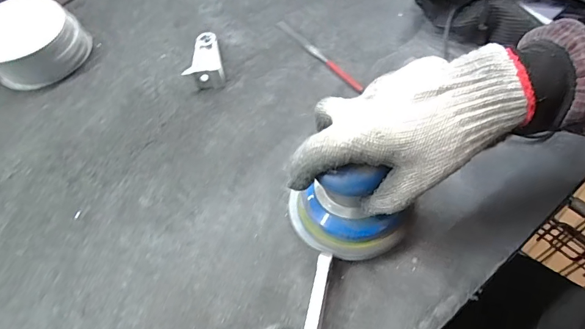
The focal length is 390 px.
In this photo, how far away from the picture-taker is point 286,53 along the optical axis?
52.6 cm

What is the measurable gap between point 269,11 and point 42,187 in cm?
37.3

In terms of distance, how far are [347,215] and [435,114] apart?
120 mm

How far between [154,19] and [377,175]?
17.80 inches

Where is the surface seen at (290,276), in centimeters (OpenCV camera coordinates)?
(-0.1, 10.4, 35.8)

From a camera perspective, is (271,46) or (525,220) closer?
(525,220)

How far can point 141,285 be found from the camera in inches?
14.60

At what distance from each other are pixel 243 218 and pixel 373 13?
356 millimetres

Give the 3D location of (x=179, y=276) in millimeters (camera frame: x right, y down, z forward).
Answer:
(-106, 106, 371)

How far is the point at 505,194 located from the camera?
382mm

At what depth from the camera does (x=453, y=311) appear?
0.324 meters

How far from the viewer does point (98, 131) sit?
484 mm

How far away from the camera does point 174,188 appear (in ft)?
1.400

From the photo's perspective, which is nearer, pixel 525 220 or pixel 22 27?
pixel 525 220

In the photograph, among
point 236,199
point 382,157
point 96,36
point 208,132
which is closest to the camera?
point 382,157

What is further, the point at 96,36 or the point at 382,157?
the point at 96,36

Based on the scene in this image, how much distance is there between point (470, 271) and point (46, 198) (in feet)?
1.454

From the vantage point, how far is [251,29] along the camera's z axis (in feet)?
1.848

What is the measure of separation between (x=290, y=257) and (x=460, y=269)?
15.8cm

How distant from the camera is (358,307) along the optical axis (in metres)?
0.336

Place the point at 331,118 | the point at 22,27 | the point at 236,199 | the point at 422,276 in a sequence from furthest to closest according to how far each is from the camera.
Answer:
the point at 22,27
the point at 236,199
the point at 422,276
the point at 331,118

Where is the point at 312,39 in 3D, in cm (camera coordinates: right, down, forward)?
(2.9, -17.0, 53.5)

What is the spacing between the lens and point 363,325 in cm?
32.7
